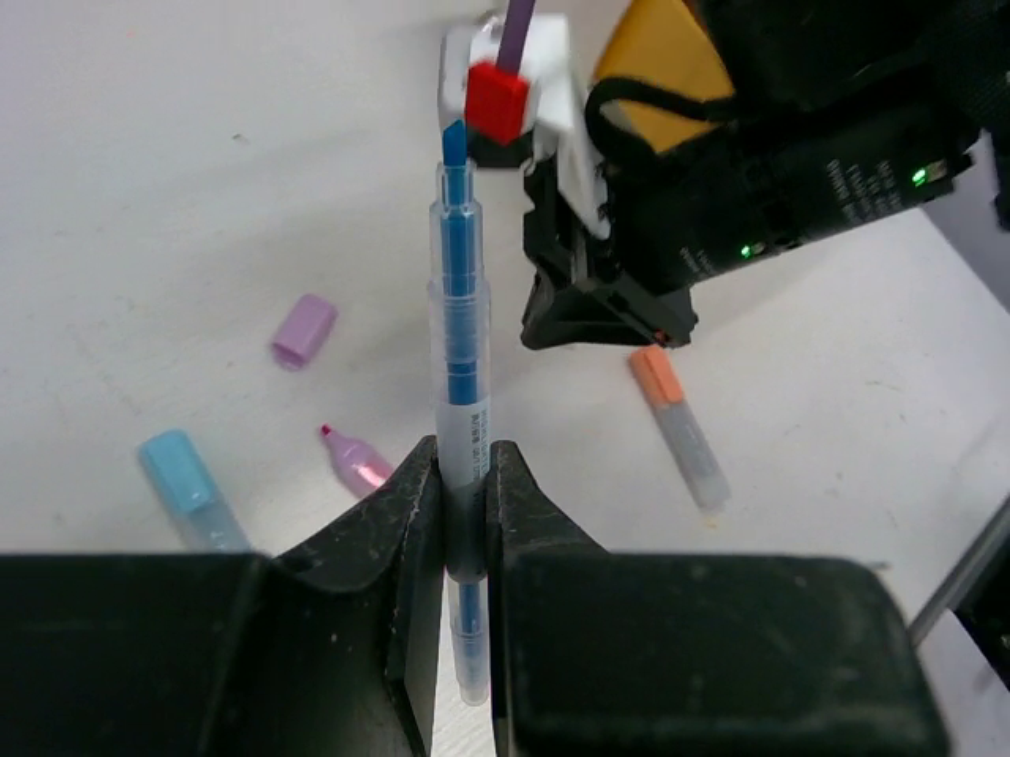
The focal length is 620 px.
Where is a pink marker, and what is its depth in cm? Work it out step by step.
Position in the image: (363, 469)
Edges: (336, 472), (365, 443)
Size in pixels = sqrt((365 - 336)^2 + (472 - 443)^2) = 41 px
True size: about 2.3 cm
Distance = focal length * true size / size in pixels = 620 * 2.3 / 41 = 34.8 cm
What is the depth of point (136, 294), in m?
0.35
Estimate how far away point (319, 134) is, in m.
0.43
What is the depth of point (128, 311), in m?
0.35
